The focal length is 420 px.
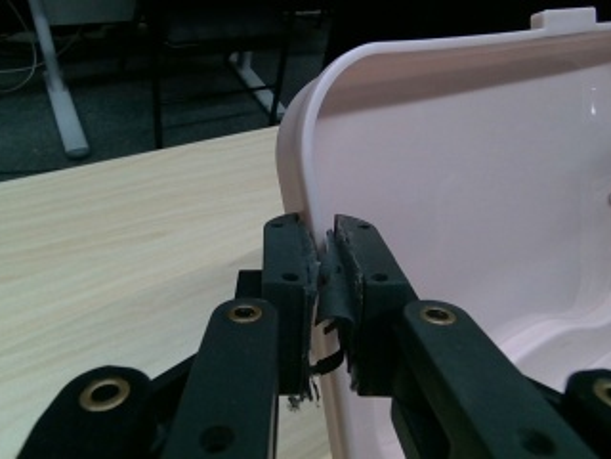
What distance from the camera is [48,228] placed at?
1.128ft

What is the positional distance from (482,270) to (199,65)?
1816 millimetres

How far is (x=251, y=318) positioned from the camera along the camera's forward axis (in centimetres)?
6.9

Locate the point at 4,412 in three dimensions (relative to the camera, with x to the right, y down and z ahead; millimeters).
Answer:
(-189, 114, 247)

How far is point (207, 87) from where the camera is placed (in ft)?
5.49

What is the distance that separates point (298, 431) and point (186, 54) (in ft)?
3.52

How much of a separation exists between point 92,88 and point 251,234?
145.4 cm

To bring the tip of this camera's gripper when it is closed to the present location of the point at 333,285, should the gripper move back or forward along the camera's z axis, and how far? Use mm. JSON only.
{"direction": "back", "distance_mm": 24}

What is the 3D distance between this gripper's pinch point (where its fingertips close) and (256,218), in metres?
0.29

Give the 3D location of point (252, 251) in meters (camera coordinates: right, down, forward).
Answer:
(-0.048, 0.020, 0.374)

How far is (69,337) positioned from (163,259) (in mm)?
93

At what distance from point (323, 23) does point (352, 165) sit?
2499 millimetres

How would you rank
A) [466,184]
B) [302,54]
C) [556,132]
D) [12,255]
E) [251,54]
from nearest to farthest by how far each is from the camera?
1. [466,184]
2. [556,132]
3. [12,255]
4. [251,54]
5. [302,54]

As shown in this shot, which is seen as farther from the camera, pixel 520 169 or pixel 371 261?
pixel 520 169

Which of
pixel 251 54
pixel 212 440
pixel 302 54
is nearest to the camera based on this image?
pixel 212 440

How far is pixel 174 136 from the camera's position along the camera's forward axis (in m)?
1.42

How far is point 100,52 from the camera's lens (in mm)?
1684

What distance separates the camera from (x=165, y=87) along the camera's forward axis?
1.61 metres

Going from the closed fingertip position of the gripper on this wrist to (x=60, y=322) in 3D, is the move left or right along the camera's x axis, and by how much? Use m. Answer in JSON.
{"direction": "left", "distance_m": 0.183}

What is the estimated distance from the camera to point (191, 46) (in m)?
1.09

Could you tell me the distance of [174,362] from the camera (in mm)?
290

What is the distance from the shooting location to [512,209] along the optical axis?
197 mm

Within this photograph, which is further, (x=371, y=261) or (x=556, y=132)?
(x=556, y=132)

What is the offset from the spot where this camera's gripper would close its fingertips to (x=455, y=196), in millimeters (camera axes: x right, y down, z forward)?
(60, -22, 66)

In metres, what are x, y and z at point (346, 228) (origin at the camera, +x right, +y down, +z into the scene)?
(0.010, 0.000, 0.103)

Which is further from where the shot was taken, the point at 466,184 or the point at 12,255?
the point at 12,255

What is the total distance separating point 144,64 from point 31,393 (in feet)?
5.63
